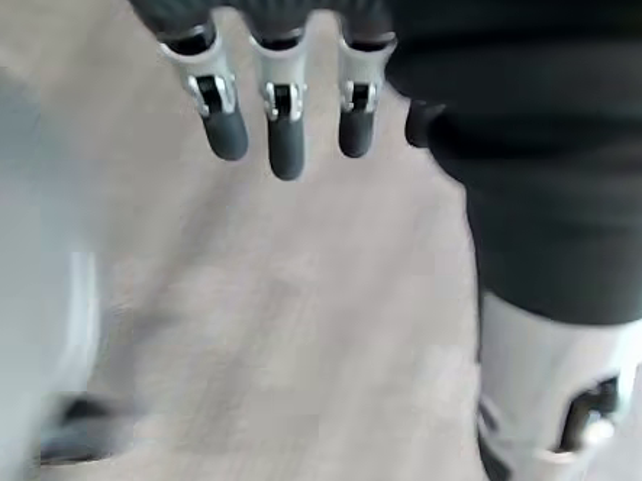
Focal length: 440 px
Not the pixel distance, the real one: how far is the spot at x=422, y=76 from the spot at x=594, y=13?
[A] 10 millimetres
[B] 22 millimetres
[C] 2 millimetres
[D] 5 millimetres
[B]
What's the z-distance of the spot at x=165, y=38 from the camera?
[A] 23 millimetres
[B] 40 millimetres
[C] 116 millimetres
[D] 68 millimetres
[C]
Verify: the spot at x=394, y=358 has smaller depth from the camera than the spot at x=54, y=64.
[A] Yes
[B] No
[B]
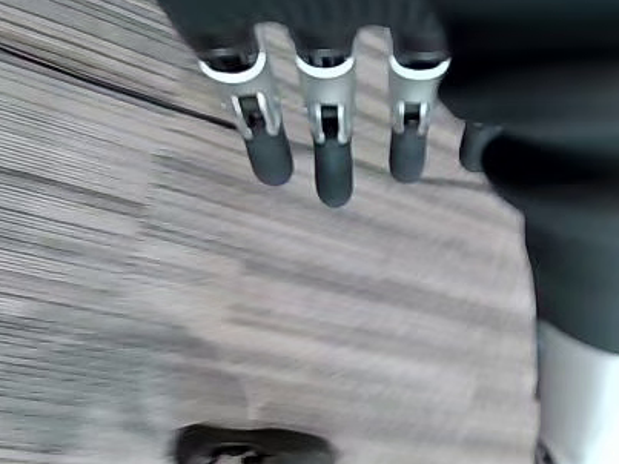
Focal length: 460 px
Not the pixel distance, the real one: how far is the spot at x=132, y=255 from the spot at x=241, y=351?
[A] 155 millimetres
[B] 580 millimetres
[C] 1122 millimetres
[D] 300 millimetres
[A]
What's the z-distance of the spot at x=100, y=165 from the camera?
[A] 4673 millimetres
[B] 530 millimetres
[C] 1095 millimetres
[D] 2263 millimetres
[B]
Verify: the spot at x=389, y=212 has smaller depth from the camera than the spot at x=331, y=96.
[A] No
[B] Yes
[A]
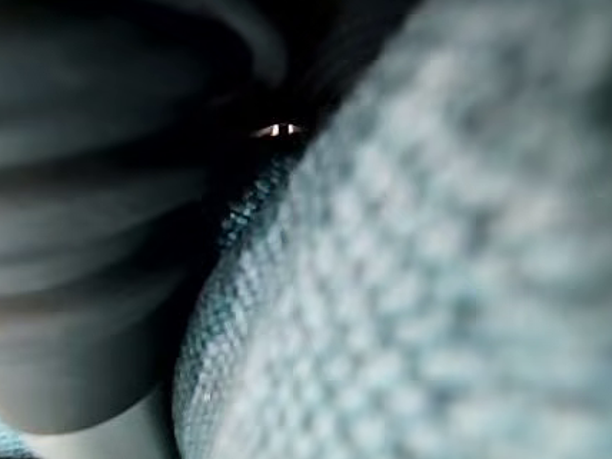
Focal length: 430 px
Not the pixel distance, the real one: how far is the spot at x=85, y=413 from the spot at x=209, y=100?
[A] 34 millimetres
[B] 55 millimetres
[B]
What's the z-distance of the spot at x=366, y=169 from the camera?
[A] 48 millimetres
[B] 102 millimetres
[A]
